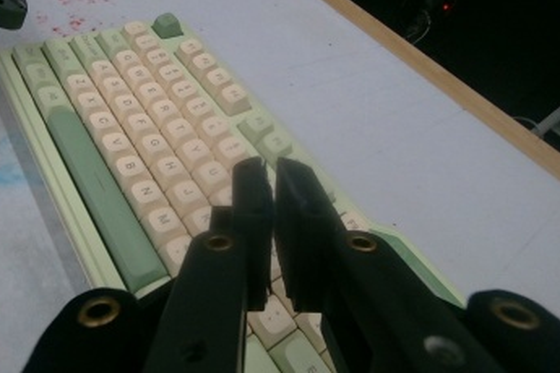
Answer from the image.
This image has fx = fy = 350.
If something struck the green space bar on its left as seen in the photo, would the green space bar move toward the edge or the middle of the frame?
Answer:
the middle
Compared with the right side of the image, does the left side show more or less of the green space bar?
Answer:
more
